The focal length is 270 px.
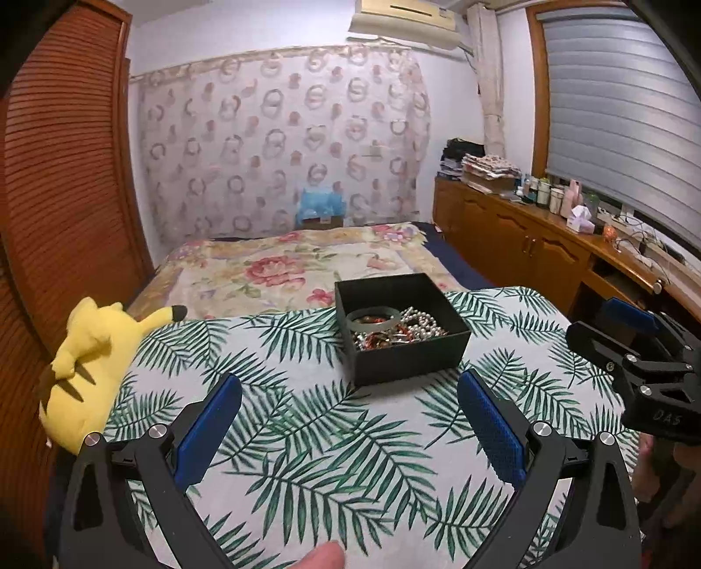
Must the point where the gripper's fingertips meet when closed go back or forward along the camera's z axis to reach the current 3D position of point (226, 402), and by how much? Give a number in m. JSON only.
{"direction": "back", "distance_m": 0.034}

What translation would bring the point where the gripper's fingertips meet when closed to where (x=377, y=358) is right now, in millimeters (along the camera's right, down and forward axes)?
(26, 23, 123)

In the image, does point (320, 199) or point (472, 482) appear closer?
point (472, 482)

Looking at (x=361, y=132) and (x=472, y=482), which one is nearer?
(x=472, y=482)

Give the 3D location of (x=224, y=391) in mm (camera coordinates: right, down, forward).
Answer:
(-51, 38, 96)

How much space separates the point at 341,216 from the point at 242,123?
1.068 metres

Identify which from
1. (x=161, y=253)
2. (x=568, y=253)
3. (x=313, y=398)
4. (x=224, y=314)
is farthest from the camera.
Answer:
(x=161, y=253)

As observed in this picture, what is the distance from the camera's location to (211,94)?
1359 millimetres

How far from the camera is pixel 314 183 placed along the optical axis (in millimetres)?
1951

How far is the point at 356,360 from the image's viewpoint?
0.820 feet

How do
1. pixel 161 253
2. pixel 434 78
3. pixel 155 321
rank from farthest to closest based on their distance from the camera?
pixel 161 253, pixel 434 78, pixel 155 321

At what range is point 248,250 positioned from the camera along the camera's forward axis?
1.296 m

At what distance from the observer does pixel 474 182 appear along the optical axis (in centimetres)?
164.3

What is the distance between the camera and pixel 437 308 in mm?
336

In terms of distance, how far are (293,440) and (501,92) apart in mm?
2445

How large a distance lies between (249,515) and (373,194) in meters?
2.168

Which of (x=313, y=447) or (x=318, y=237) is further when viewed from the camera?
(x=318, y=237)

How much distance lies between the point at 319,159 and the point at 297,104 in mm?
482

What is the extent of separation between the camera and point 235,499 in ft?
0.548

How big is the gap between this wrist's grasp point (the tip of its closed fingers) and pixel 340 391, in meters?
0.157

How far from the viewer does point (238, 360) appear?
307mm

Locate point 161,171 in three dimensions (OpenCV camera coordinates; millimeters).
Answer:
(-1479, -988, 1551)

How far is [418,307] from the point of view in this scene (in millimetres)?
378

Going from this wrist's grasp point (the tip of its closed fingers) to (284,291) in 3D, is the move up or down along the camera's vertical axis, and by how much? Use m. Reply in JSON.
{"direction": "up", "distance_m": 0.060}

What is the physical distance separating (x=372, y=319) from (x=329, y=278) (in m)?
0.721

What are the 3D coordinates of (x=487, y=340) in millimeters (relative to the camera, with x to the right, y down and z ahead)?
(187, 58, 331)

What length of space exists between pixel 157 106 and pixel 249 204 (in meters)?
1.202
